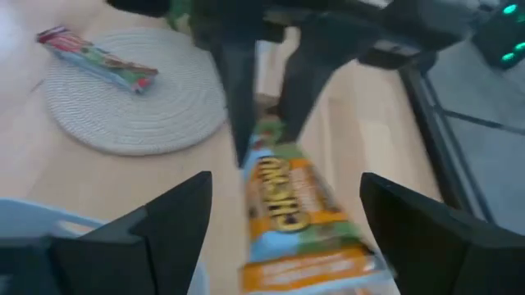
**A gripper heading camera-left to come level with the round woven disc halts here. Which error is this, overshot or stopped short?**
Stopped short.

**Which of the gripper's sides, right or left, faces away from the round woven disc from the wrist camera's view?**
Right.

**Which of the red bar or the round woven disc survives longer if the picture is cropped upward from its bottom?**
The red bar.

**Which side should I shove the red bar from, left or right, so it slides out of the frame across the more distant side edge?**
Left.

